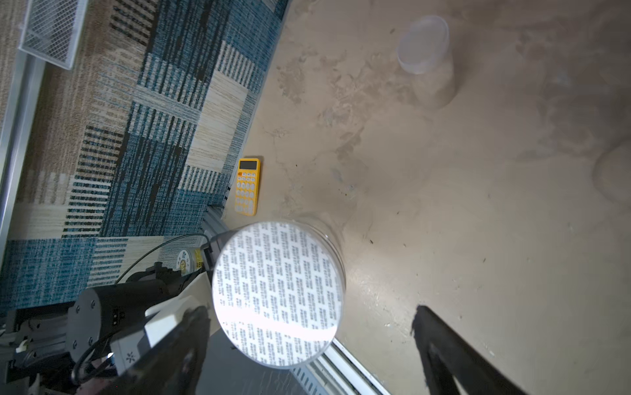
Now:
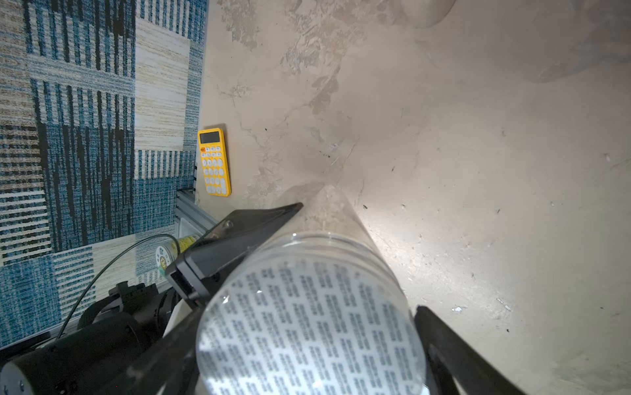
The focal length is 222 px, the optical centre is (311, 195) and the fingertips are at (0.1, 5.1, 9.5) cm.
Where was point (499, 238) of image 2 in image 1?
[484, 285]
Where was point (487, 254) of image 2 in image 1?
[474, 299]
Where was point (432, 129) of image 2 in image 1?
[433, 184]
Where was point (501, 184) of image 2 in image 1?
[486, 238]
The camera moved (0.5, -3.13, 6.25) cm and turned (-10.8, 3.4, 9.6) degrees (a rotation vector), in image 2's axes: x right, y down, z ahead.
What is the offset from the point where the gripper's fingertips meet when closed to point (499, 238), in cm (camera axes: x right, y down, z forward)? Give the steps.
In image 1: (484, 285)
Lens distortion: small
With the camera's turn undone = (484, 285) rotated by (10.8, -3.4, -9.6) degrees = (465, 211)
Parallax in x = 465 - 499 = -34 px
Pixels from centre = 465 - 311 = 154 px
Depth = (focal length · move right - pixels from centre · move ahead) / parallax = (222 · 0.5 - 154 · 6.25) / (-34) = (111 - 962.5) / (-34) = -851.5 / (-34) = 25.0 cm
Right of the camera ≈ 21.1 cm
Down from the camera ≈ 4.6 cm
Offset = (right, down, depth) - fingertips = (21.1, 4.6, 25.0) - (0.1, 5.1, 9.5) = (21.0, -0.5, 15.5) cm
Between the fingers? no
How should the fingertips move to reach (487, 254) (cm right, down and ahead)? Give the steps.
In image 1: (474, 299)
Lens distortion: small
With the camera's turn undone = (474, 299) rotated by (10.8, -3.4, -9.6) degrees = (457, 225)
Parallax in x = 457 - 487 = -30 px
Pixels from centre = 457 - 311 = 146 px
Depth = (focal length · move right - pixels from centre · move ahead) / parallax = (222 · 0.5 - 146 · 6.25) / (-30) = (111 - 912.5) / (-30) = -801.5 / (-30) = 26.7 cm
Right of the camera ≈ 21.2 cm
Down from the camera ≈ 6.7 cm
Offset = (right, down, depth) - fingertips = (21.2, 6.7, 26.7) - (0.1, 5.1, 9.5) = (21.1, 1.6, 17.2) cm
Between the fingers? no
